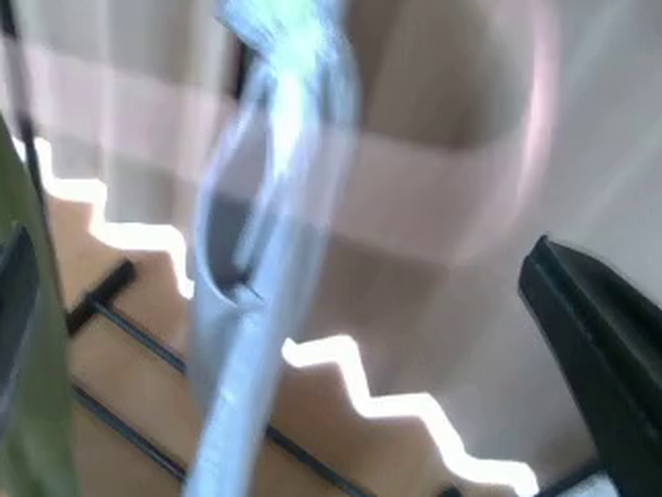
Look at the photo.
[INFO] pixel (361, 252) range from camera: 1.072 m.
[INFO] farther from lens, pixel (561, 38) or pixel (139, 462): Pixel (139, 462).
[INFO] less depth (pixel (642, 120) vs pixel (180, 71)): Pixel (642, 120).
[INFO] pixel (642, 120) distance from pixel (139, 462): 0.888 m.
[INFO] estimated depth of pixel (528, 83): 0.743 m.
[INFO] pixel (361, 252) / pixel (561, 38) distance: 0.464 m.
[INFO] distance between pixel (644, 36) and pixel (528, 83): 0.114 m.
